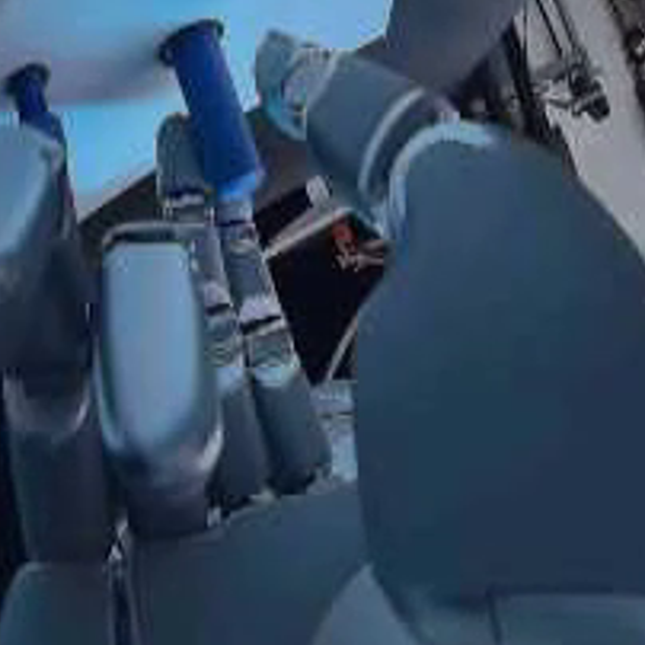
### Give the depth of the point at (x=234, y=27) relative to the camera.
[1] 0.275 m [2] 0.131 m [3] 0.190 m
2

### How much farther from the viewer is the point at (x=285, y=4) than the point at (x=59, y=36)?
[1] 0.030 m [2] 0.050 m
2

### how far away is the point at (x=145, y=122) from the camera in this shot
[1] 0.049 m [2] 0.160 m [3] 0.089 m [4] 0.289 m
2

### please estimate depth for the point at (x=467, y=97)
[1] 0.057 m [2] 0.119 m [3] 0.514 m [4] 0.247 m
3

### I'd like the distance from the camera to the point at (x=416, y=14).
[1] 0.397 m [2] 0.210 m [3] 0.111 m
2

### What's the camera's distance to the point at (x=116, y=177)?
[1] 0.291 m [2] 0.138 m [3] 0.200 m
3

